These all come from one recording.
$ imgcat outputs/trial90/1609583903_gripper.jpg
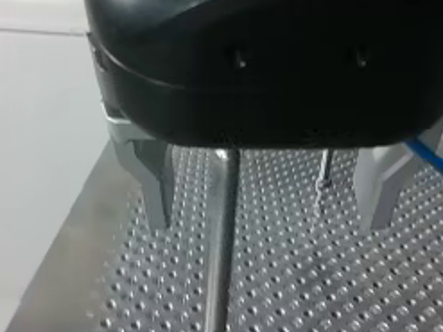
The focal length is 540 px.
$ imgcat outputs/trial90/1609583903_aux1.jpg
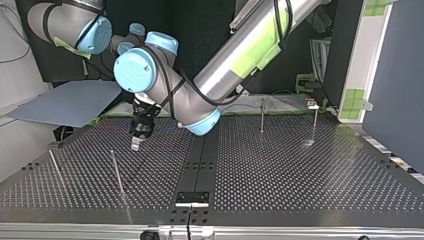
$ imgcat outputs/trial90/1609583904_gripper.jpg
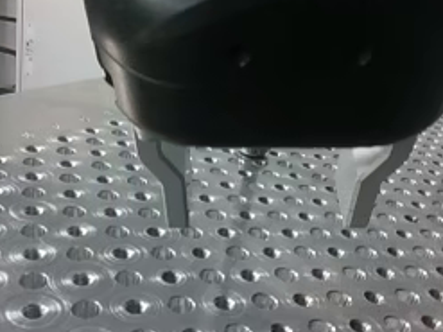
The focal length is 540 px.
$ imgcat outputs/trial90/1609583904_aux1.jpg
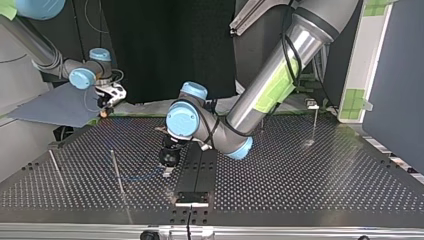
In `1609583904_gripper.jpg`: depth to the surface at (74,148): 26.0 cm.
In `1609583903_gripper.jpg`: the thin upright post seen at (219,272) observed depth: 25.8 cm.
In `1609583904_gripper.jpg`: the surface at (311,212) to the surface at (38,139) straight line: 13.3 cm.
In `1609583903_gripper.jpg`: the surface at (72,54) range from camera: 114.3 cm.
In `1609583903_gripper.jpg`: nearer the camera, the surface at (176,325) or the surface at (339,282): The surface at (176,325).
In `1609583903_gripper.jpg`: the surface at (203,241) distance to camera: 46.9 cm.
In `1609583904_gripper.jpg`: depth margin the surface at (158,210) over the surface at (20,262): 4.8 cm.
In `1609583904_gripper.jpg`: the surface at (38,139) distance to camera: 26.0 cm.
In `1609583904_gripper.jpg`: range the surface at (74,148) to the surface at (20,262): 9.7 cm.
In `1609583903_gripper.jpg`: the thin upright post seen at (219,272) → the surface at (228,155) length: 6.0 cm.
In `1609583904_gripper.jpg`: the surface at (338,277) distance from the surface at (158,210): 7.5 cm.
